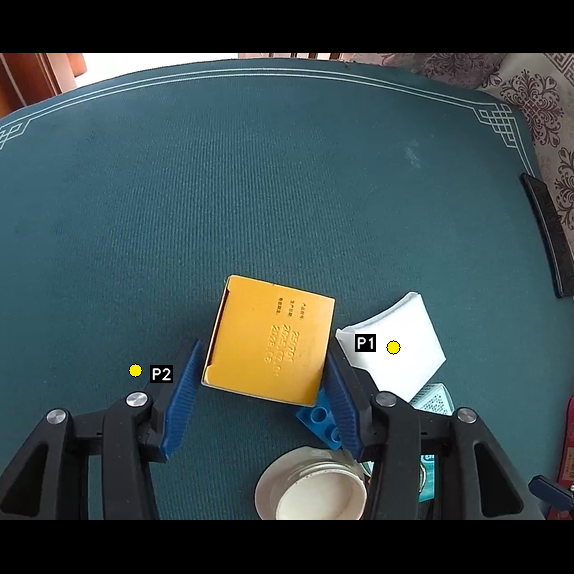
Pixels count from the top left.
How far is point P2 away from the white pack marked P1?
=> In the real scene, point P2 and the white pack marked P1 are separated by 13.8 cm, point to point.
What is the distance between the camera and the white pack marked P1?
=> From the lens, the white pack marked P1 is about 13.6 cm away.
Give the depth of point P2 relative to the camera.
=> Point P2 sits 13.6 cm from the camera.
